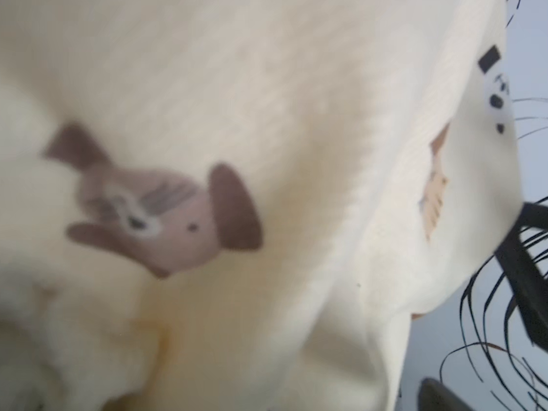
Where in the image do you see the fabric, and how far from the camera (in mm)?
(203, 150), 53 mm

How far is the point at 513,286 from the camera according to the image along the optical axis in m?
0.16

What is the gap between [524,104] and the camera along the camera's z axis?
1.455 feet

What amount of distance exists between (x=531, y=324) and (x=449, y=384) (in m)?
0.37

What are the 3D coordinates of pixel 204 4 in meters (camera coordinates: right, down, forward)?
(-0.010, -0.027, 0.045)

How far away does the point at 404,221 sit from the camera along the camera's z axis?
0.10m

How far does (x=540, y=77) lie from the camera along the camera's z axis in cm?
43.4

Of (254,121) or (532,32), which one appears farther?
(532,32)

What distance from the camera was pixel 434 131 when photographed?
0.10 m

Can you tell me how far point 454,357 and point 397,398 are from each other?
3.77 inches

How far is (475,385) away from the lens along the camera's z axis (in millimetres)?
462

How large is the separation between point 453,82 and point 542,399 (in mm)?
514

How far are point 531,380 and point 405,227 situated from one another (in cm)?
48.3

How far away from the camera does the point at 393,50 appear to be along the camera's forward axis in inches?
2.07

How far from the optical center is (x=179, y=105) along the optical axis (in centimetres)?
4.9

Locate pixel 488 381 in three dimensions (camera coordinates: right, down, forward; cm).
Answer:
(28.3, 21.8, 45.4)

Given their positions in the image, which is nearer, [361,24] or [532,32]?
[361,24]
